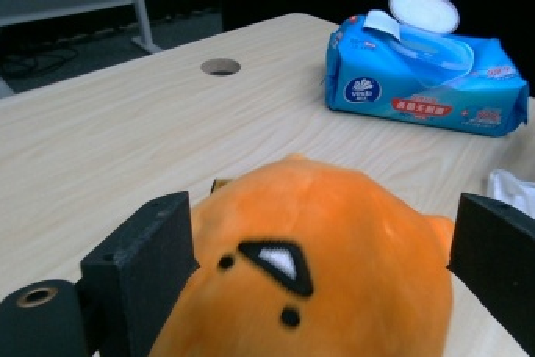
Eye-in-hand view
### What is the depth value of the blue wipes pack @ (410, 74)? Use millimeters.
323 millimeters

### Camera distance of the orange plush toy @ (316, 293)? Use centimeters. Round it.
10 centimeters

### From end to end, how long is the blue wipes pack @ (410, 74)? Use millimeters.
195 millimeters

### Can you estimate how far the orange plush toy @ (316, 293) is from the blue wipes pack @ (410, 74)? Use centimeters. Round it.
28 centimeters

